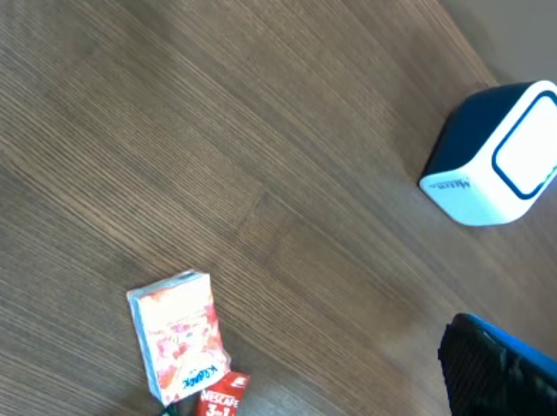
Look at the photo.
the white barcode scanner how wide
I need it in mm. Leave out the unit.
143

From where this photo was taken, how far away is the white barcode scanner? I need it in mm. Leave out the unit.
392

